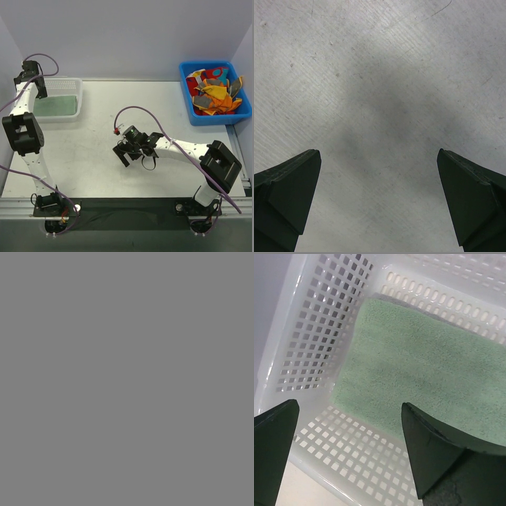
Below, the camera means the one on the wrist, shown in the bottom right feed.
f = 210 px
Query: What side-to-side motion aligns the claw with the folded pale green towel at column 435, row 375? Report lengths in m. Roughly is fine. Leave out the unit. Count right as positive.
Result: +0.09
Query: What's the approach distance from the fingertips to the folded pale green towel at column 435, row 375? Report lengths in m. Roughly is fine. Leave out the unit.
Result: 0.06
